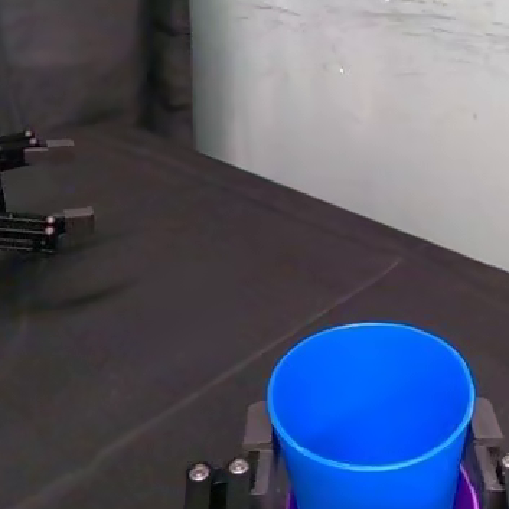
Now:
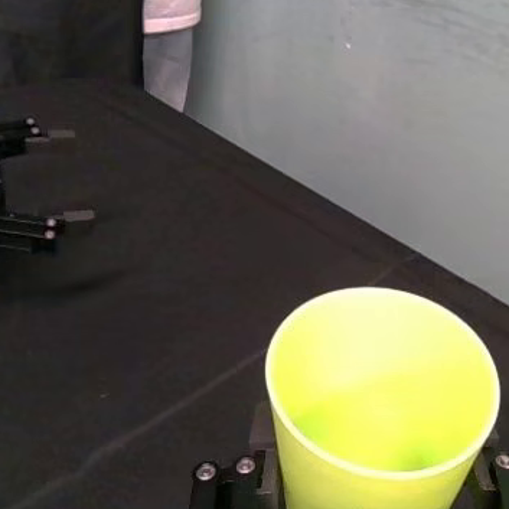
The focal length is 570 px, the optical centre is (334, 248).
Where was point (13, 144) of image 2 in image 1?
[12, 155]
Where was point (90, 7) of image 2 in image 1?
[90, 57]
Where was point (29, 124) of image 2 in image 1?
[27, 136]
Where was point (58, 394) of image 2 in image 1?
[66, 395]
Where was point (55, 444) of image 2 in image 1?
[64, 441]
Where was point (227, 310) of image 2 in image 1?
[237, 307]
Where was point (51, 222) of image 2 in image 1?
[50, 220]
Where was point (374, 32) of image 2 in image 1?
[365, 52]
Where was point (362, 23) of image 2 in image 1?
[353, 46]
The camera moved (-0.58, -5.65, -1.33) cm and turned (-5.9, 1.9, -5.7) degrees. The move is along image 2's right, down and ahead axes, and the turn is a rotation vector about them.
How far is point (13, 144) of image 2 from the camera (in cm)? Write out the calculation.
Same point in image 1: (12, 155)
Lens distortion: small
Corrected for the turn = (12, 155) rotated by (5.9, -1.9, 5.7) degrees = (-8, 57)
Parallax in y = 57 - 144 = -87 px
Pixels from centre = 57 - 248 = -191 px
Depth = (focal length × move down - pixels from centre × move ahead) / parallax = (570 × (-5.65) - (-191) × (-1.33)) / (-87) = (-3220.5 - 254.03) / (-87) = -3474.53 / (-87) = 39.9 cm
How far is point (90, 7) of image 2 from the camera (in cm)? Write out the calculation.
Same point in image 1: (90, 57)
Lens distortion: small
Corrected for the turn = (90, 57) rotated by (5.9, -1.9, 5.7) degrees = (80, -40)
Parallax in y = -40 - 7 = -47 px
Pixels from centre = -40 - 248 = -288 px
Depth = (focal length × move down - pixels from centre × move ahead) / parallax = (570 × (-5.65) - (-288) × (-1.33)) / (-47) = (-3220.5 - 383.04) / (-47) = -3603.54 / (-47) = 76.7 cm
